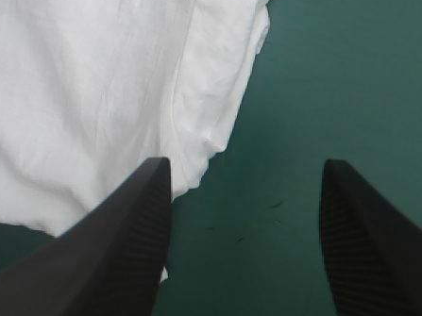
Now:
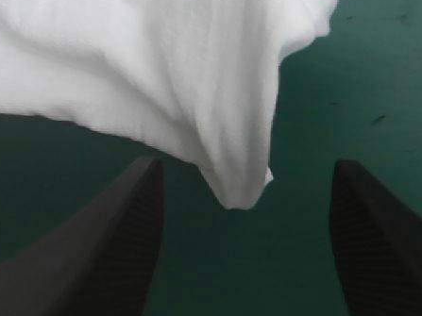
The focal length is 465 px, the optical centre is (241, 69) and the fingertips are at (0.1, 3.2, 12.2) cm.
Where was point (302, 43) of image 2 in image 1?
[182, 191]
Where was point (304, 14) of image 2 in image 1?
[182, 176]
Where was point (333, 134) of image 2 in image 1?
[211, 248]
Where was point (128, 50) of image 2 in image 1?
[86, 188]
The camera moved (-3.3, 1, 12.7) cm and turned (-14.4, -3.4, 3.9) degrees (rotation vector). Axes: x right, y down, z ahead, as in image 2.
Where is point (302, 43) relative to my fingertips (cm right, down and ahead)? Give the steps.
In image 1: (182, 191)
Lens distortion: small
With the camera's turn undone = (182, 191) rotated by (14.4, 3.4, -3.9) degrees = (216, 74)
Shift in x = 216 - 302 = -86 px
Pixels from centre = 216 - 241 = -25 px
Depth = (focal length * move right - pixels from centre * move ahead) / shift = (465 * (-3.3) - (-25) * 12.7) / (-86) = (-1534.5 - (-317.5)) / (-86) = -1217 / (-86) = 14.2 cm
Right of the camera = (x - centre x) * depth / focal length = (302 - 241) * 14.2 / 465 = 1.9 cm
Down from the camera = (y - centre y) * depth / focal length = (43 - 69) * 14.2 / 465 = -0.8 cm
Offset = (right, down, depth) - fingertips = (1.9, -0.8, 14.2) - (0.1, 3.2, 12.2) = (1.8, -4.0, 2.0) cm
Would the fingertips close on that exact spot? no
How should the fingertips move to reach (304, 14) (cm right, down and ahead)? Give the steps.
In image 1: (182, 176)
Lens distortion: small
With the camera's turn undone = (182, 176) rotated by (14.4, 3.4, -3.9) degrees = (214, 60)
Shift in x = 214 - 304 = -90 px
Pixels from centre = 214 - 241 = -27 px
Depth = (focal length * move right - pixels from centre * move ahead) / shift = (465 * (-3.3) - (-27) * 12.7) / (-90) = (-1534.5 - (-342.9)) / (-90) = -1191.6 / (-90) = 13.2 cm
Right of the camera = (x - centre x) * depth / focal length = (304 - 241) * 13.2 / 465 = 1.8 cm
Down from the camera = (y - centre y) * depth / focal length = (14 - 69) * 13.2 / 465 = -1.6 cm
Offset = (right, down, depth) - fingertips = (1.8, -1.6, 13.2) - (0.1, 3.2, 12.2) = (1.7, -4.8, 1.0) cm
Would the fingertips close on that exact spot? no
